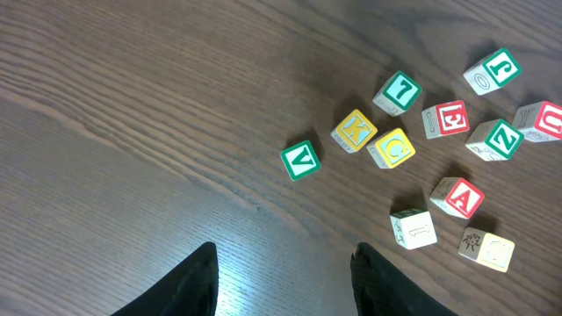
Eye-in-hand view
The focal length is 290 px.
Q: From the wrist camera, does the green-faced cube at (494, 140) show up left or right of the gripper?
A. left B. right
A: B. right
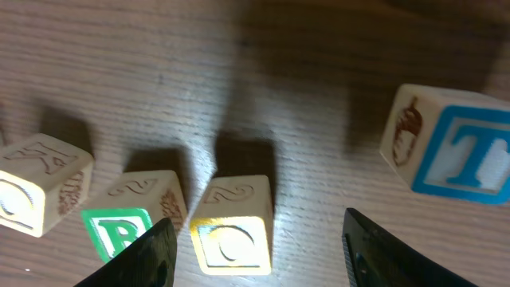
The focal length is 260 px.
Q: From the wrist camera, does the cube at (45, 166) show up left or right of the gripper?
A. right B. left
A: B. left
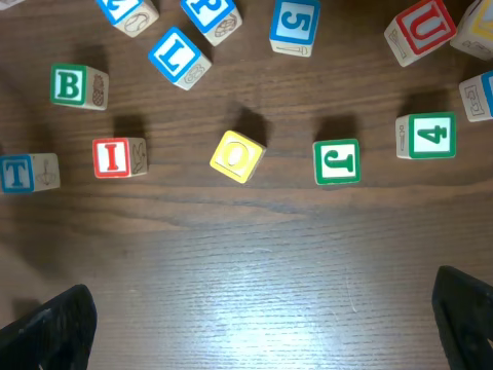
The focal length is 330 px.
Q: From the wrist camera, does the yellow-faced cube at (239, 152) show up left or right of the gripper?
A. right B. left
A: B. left
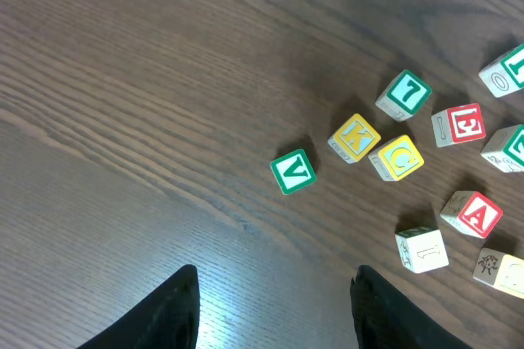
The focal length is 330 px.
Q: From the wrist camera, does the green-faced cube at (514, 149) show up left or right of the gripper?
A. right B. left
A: A. right
